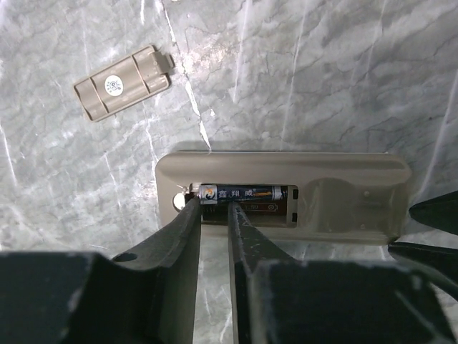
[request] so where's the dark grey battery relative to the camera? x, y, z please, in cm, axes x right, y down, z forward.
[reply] -0.8, 1.0, 14.7
